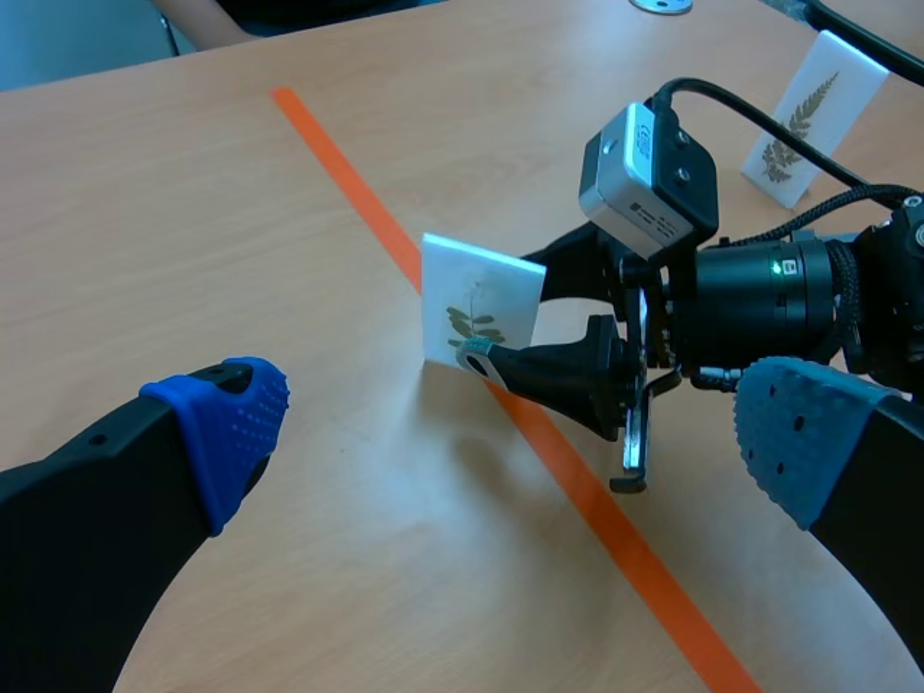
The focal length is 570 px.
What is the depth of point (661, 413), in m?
0.325
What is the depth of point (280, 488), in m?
0.288
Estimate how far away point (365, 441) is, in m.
0.306
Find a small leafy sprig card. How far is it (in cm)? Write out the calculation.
Location: (480, 292)
Endpoints: (421, 296), (535, 318)
Apparent size = √((535 - 421)² + (318 - 296)²) = 116 px
Actual size ≈ 5.8 cm
Depth = focal length · actual size / apparent size = 570 · 5.8 / 116 = 28.5 cm
